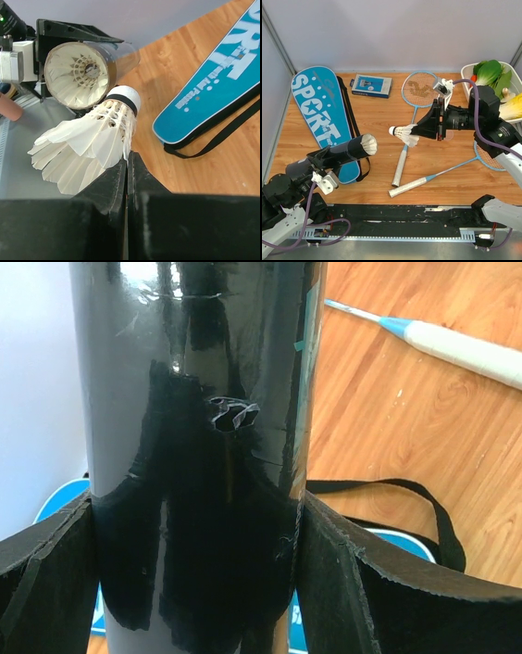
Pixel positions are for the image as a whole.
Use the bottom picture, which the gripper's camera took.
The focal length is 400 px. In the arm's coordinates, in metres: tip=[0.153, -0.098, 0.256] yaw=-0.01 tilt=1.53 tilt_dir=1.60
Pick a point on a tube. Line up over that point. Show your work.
Tube: at (197, 407)
Going straight down, the gripper lands at: (424, 616)
Error right in the picture ≈ 0.043 m, after correcting for the viewing angle (in raw pixels, the point is left of the landing spot)
Error up in the picture ≈ -0.014 m, after correcting for the viewing angle (in raw pixels, the point is above the landing spot)
Picture right, in the arm's axes = (cos(yaw), sin(yaw)) = (cos(-0.01), sin(-0.01)) = (1.000, -0.010)
Picture up, in the arm's axes = (-sin(yaw), cos(yaw)) = (0.010, 1.000)
Move = error right × picture right + error up × picture up = 0.043 × (1.000, -0.010) + (-0.014) × (0.010, 1.000) = (0.043, -0.014) m
New position = tip + move = (0.153, -0.098) + (0.043, -0.014) = (0.196, -0.112) m
Length of the move = √(0.043² + (-0.014)²) = 0.045 m
Lined up before moving (within 0.02 m)? 0.045 ≥ 0.02, so no
